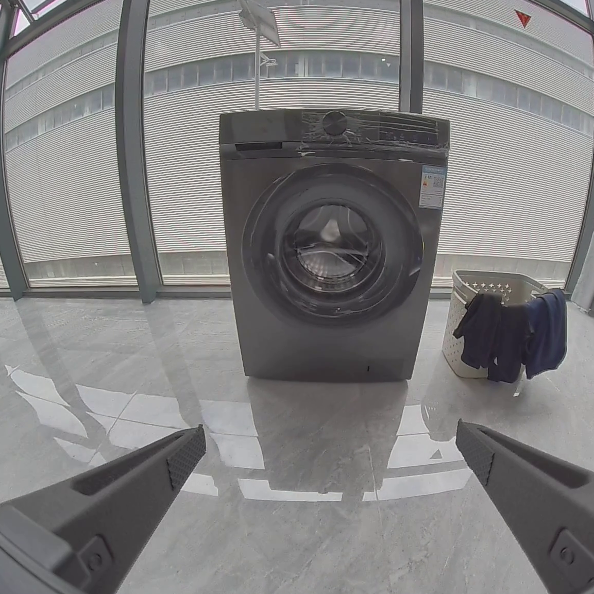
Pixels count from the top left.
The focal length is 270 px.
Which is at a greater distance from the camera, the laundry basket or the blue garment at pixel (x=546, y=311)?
laundry basket
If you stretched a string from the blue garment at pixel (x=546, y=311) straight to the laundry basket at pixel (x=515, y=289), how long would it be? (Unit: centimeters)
28.2
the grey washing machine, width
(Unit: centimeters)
58.3
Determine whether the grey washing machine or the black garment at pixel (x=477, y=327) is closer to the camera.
grey washing machine
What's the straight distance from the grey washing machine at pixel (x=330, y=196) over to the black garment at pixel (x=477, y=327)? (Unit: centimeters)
59.7
